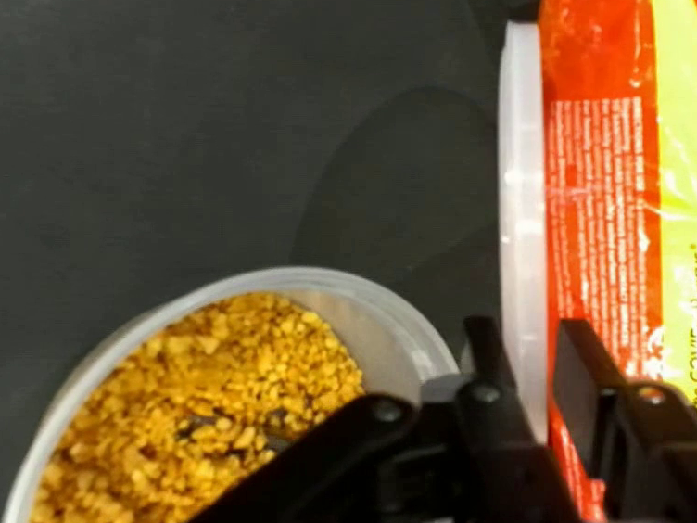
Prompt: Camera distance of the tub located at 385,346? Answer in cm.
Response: 18.8cm

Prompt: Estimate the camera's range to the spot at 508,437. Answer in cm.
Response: 10.6cm

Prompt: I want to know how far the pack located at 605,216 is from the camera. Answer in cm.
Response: 22.2cm

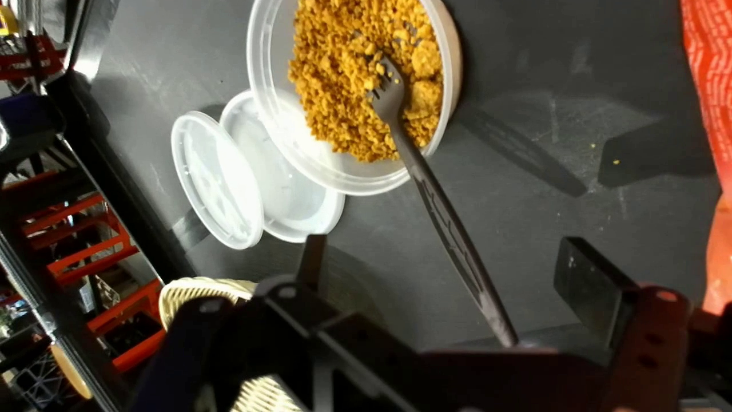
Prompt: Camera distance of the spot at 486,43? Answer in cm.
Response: 19.8cm

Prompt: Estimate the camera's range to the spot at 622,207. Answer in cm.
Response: 19.5cm

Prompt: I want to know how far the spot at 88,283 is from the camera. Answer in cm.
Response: 290.9cm

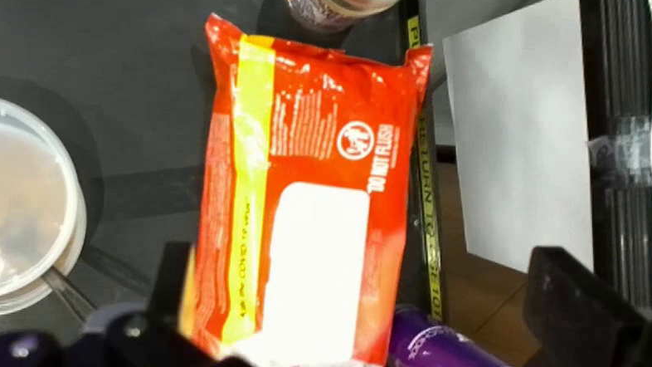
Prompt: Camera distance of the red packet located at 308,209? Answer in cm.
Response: 37.6cm

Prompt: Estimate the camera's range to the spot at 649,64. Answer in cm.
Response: 36.7cm

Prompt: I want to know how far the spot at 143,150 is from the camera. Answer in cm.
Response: 40.2cm

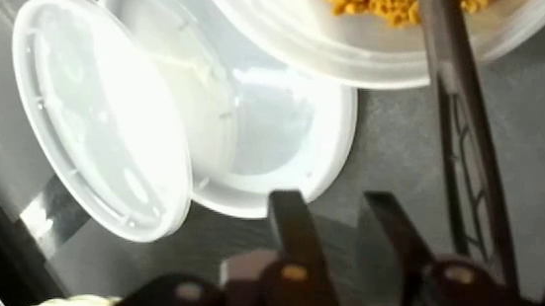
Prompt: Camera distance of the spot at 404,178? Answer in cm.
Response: 25.3cm

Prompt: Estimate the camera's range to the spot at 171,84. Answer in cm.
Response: 29.3cm

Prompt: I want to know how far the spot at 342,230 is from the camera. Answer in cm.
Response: 28.0cm

